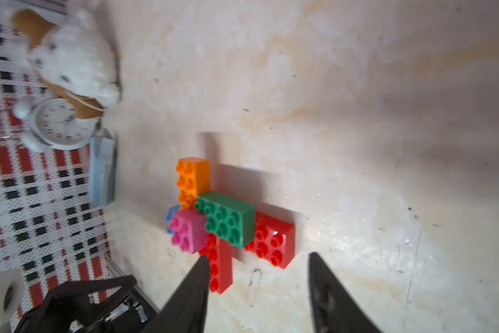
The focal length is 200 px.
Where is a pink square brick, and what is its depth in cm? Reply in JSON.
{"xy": [188, 222], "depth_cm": 18.8}
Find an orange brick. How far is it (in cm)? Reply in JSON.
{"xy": [192, 168], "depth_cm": 20.1}
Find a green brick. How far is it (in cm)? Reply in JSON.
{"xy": [231, 215], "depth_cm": 17.4}
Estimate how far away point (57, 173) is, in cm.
58.6
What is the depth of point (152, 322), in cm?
6.3
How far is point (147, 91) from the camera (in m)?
0.318
